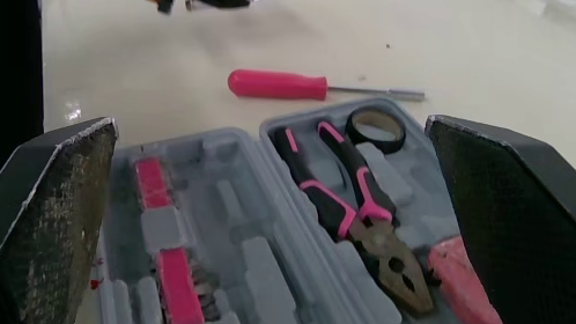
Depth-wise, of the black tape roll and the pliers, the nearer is the pliers.
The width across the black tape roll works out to 4.1 centimeters.
